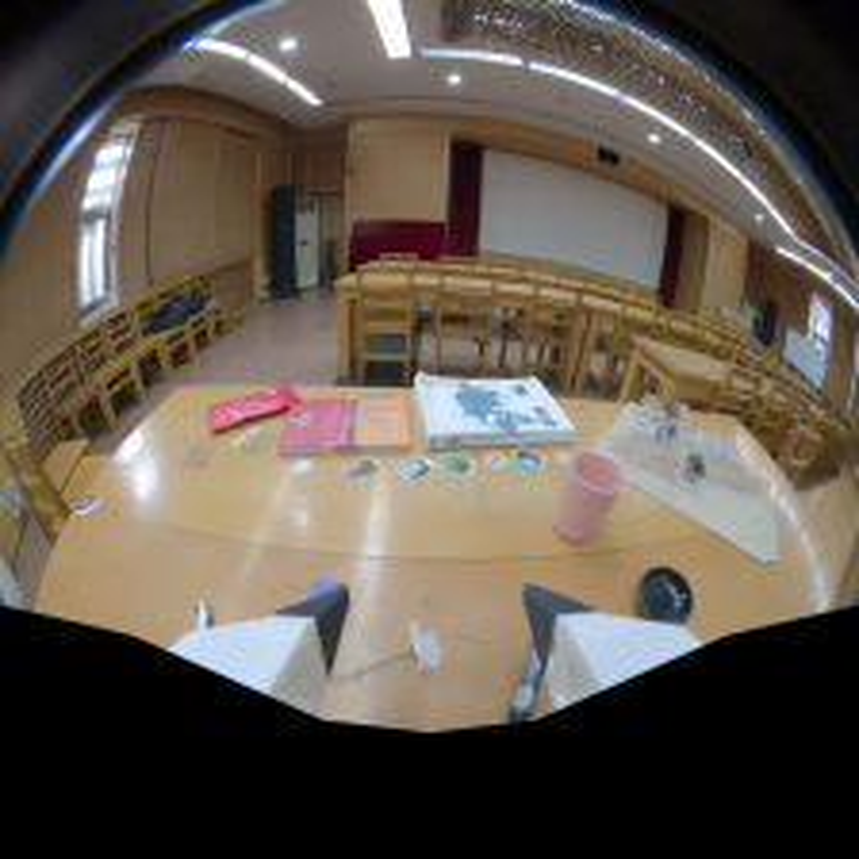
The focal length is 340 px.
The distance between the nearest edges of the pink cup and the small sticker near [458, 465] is 0.15 meters.
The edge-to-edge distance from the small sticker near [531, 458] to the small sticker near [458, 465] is 0.07 meters.
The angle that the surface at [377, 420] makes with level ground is 1°.
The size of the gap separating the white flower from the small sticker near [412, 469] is 0.24 meters.
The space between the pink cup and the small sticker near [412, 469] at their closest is 0.20 meters.
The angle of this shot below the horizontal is 34°.
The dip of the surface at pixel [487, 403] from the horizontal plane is 1°.
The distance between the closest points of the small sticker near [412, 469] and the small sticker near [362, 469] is 0.03 meters.
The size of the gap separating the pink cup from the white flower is 0.21 meters.
